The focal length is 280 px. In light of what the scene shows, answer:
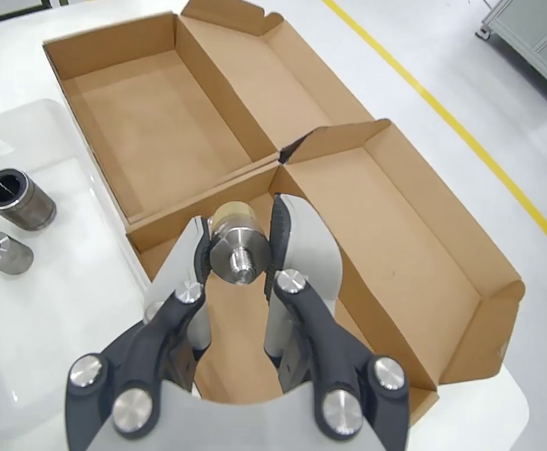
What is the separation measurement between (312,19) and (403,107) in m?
0.79

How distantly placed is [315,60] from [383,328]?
0.49 metres

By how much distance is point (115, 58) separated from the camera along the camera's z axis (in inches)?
16.89

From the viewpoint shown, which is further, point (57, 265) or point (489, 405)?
point (489, 405)

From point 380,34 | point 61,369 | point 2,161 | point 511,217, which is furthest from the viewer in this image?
point 380,34

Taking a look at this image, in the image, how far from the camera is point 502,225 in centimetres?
135.8

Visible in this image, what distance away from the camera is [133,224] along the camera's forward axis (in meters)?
0.29

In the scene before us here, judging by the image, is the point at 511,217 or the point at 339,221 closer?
the point at 339,221

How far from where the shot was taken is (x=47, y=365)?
0.28 metres

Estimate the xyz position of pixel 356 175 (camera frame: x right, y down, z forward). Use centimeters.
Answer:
(12.5, -7.7, 43.4)

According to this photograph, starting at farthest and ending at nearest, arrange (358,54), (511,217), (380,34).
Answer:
(380,34), (358,54), (511,217)

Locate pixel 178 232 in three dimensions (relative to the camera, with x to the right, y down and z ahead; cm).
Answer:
(-12.6, 0.9, 35.9)

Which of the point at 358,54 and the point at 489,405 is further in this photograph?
the point at 358,54

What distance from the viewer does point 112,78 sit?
42.8 centimetres

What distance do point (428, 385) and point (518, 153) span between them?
1900 mm

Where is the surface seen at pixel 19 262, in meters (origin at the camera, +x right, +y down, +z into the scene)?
(-0.292, 0.043, 0.291)

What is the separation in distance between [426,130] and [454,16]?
148.3 cm

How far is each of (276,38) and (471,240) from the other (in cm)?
52.0

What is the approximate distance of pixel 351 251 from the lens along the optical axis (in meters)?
0.34

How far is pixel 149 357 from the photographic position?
0.221 feet

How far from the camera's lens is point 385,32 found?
5.946 feet

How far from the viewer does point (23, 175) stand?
0.28 metres

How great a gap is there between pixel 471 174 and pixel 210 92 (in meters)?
1.50
